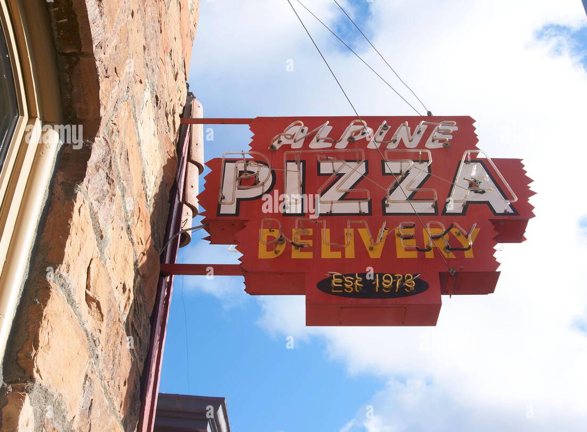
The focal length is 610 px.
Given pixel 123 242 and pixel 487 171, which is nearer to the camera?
pixel 123 242

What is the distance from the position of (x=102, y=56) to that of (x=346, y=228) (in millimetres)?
2196

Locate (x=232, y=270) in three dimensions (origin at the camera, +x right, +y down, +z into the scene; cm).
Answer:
(-40, 36, 397)

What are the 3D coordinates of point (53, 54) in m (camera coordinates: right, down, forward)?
(-0.88, -0.59, 2.24)

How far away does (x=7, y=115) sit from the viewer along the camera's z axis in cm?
204

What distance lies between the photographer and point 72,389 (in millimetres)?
2025

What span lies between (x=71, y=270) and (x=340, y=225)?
2.37 m

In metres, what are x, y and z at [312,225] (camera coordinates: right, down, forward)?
(0.13, 0.07, 4.15)

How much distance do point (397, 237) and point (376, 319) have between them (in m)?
0.59

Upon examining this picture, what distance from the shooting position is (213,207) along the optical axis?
4261mm

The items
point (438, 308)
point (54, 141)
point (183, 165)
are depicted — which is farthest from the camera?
point (183, 165)

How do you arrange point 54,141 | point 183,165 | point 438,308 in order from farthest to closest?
point 183,165
point 438,308
point 54,141

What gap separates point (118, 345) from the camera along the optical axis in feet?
8.90

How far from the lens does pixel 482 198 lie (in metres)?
4.30

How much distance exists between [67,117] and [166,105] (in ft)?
5.37

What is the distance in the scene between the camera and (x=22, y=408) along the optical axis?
1.64 metres

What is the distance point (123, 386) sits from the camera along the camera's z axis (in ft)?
9.26

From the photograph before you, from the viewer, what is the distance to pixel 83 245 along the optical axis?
7.05 ft

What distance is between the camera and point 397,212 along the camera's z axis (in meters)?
4.22

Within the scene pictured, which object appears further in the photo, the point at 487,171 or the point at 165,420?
the point at 165,420

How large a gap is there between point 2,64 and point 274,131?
113 inches

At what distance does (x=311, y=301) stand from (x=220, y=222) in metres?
0.89

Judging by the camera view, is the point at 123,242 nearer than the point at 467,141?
Yes
